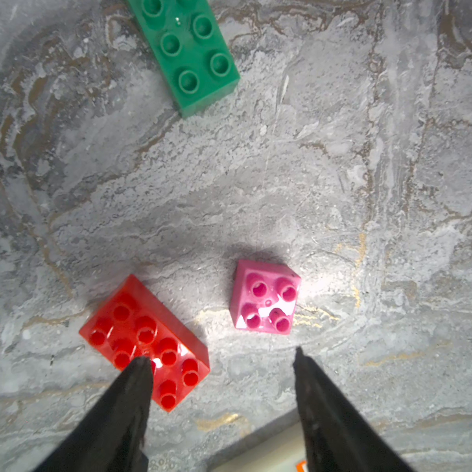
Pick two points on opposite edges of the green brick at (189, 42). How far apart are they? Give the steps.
Real span: about 3.2 cm
Endpoints: (156, 59), (219, 29)
Span in pixels = sqrt((219 - 156)^2 + (59 - 29)^2) = 70 px
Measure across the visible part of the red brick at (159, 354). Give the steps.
Real span: about 6.3 cm
Endpoints: (104, 302), (194, 387)
Span in pixels = sqrt((194 - 104)^2 + (387 - 302)^2) = 124 px
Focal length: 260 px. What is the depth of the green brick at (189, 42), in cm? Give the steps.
Distance from the camera = focal length * real span / span in pixels = 260 * 3.2 / 70 = 11.9 cm
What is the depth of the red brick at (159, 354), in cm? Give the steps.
Distance from the camera = focal length * real span / span in pixels = 260 * 6.3 / 124 = 13.2 cm
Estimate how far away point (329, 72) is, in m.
0.148
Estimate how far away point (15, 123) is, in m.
0.131
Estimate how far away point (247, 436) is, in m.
0.172
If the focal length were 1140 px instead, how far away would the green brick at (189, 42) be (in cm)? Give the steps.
Distance from the camera = focal length * real span / span in pixels = 1140 * 3.2 / 70 = 52.1 cm
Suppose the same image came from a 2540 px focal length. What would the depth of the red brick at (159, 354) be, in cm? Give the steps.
Distance from the camera = focal length * real span / span in pixels = 2540 * 6.3 / 124 = 129.0 cm
